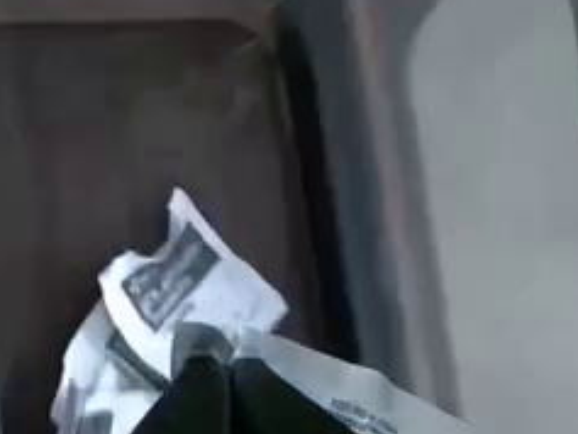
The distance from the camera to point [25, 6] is 23.2 cm.
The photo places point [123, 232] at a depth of 24.4 cm.
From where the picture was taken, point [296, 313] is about 27.4 cm away.
